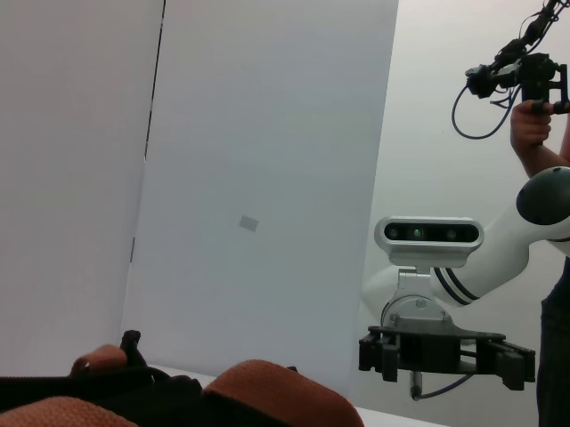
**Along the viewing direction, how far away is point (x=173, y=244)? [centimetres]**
94.2 centimetres

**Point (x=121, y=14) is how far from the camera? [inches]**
31.9 inches

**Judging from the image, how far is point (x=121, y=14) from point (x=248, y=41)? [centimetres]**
21.3 centimetres

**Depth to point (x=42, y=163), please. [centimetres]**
68.1 centimetres

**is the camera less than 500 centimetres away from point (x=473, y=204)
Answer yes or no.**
yes

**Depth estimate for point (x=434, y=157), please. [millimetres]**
2134 millimetres

